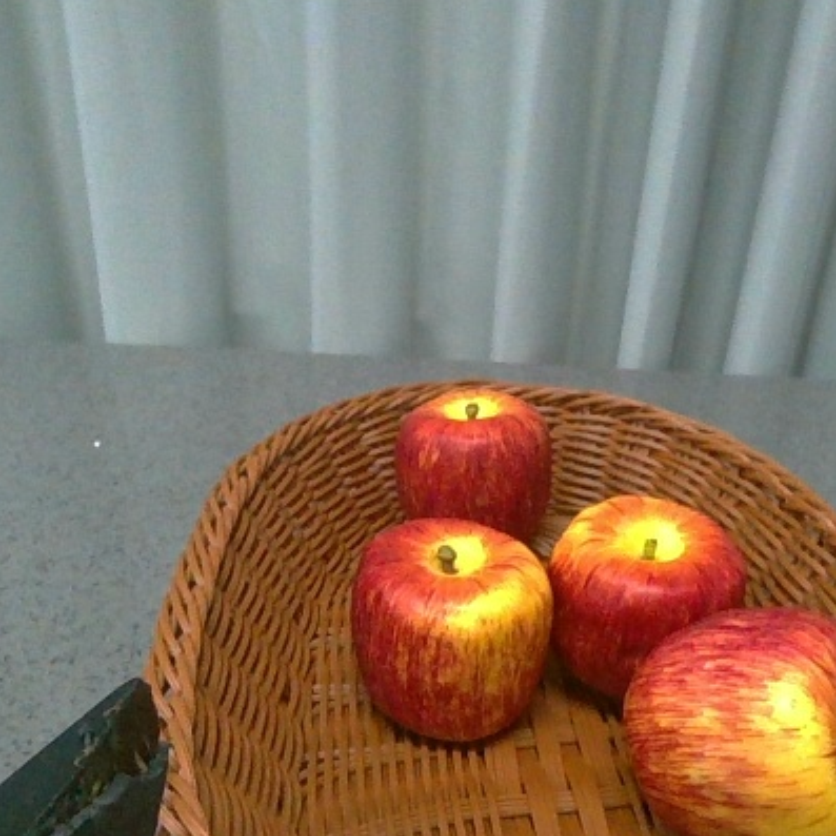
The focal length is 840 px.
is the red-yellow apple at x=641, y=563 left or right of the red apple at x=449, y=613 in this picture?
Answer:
right
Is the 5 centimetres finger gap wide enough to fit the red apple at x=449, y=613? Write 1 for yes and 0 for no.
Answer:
0
